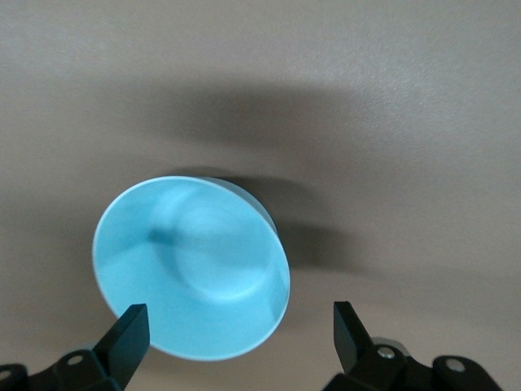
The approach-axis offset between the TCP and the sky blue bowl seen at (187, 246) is 2.8 in.
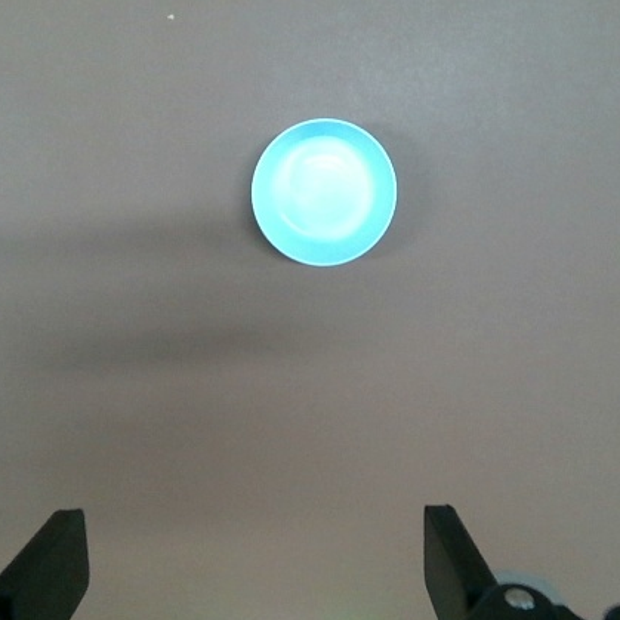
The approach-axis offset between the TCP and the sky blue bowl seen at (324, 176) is 14.1 in.
